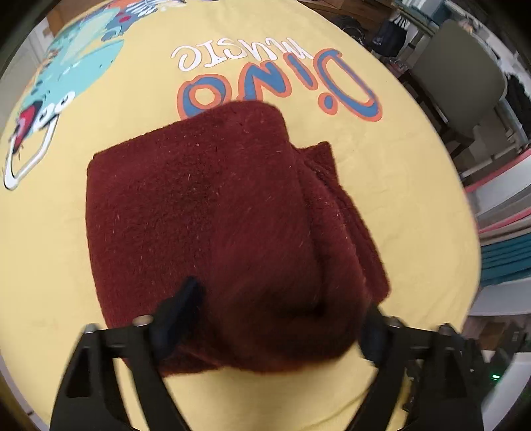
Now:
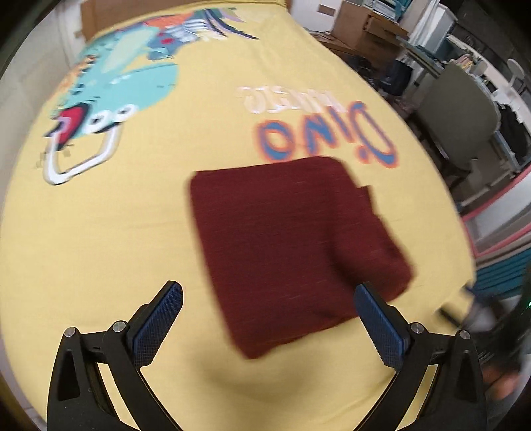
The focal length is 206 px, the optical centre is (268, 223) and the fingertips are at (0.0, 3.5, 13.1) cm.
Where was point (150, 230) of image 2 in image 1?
[66, 228]
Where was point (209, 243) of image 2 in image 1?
[90, 241]
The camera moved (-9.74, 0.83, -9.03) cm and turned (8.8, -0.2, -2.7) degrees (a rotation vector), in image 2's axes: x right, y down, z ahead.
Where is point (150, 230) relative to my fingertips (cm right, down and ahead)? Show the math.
In image 1: (66, 228)
Lens distortion: too large to triangulate
Depth by eye: about 26.2 cm
Right of the camera: about -16.9 cm
Down from the camera: about 0.9 cm
Offset = (right, down, depth) - fingertips = (-16.9, 0.9, 26.2) - (0.0, 3.5, 13.1) = (-16.9, -2.6, 13.1) cm
Between the fingers? no
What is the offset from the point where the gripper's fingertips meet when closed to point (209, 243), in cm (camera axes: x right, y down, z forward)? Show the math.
In image 1: (90, 241)
Lens distortion: too large to triangulate
Depth by eye: about 24.5 cm
Right of the camera: about -7.2 cm
Down from the camera: about 2.4 cm
Offset = (right, down, depth) - fingertips = (-7.2, 2.4, 24.5) - (0.0, 3.5, 13.1) = (-7.2, -1.1, 11.4) cm
Between the fingers? no
